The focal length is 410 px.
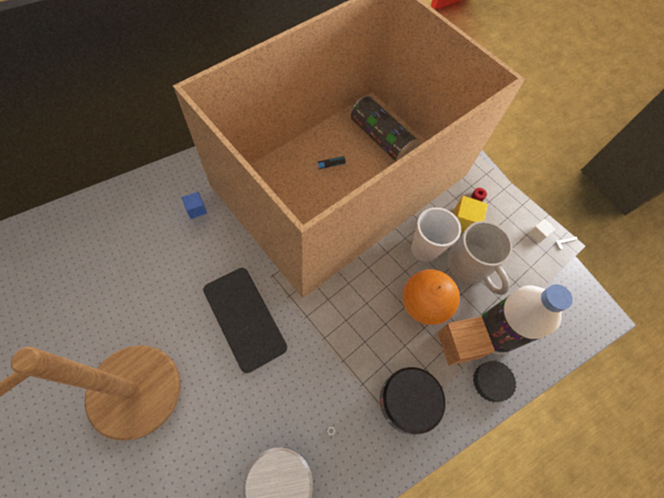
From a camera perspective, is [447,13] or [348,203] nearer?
[348,203]

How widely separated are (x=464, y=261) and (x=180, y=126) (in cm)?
65.2

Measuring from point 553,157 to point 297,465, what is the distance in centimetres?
162.4

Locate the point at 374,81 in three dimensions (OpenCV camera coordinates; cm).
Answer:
(8.3, -32.5, 79.0)

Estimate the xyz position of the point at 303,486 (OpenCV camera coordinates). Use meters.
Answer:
(-0.035, 0.287, 0.492)

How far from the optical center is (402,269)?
2.163 feet

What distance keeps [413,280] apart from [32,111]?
2.259 feet

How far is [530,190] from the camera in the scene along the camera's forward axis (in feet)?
5.183

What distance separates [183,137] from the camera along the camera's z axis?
905 millimetres

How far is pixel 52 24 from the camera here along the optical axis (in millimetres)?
598

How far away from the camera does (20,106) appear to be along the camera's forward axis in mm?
670

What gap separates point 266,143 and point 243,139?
0.183 feet

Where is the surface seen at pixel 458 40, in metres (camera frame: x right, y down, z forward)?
(0.183, -0.302, 0.589)

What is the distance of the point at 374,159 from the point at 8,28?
0.579 m

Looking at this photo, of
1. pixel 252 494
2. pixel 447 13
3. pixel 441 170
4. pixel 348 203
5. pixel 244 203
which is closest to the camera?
pixel 348 203

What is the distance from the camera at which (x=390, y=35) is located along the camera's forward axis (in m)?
0.688

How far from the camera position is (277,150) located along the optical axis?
741 mm

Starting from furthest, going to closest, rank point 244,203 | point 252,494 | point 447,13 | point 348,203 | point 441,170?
point 447,13, point 441,170, point 244,203, point 252,494, point 348,203

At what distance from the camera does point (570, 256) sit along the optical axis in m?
0.689

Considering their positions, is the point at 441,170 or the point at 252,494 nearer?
the point at 252,494

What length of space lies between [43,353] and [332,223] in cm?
30.0

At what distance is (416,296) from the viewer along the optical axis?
573 millimetres

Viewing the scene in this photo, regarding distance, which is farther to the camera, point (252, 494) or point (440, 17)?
point (440, 17)
